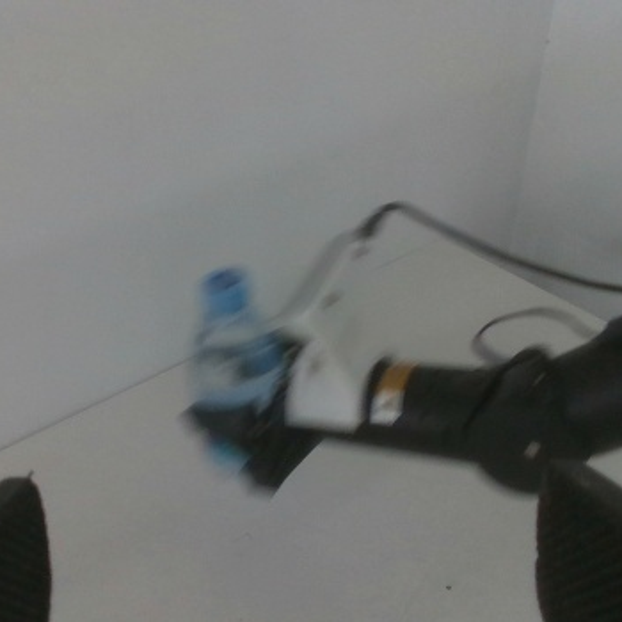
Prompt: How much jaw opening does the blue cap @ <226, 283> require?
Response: 2.8 cm

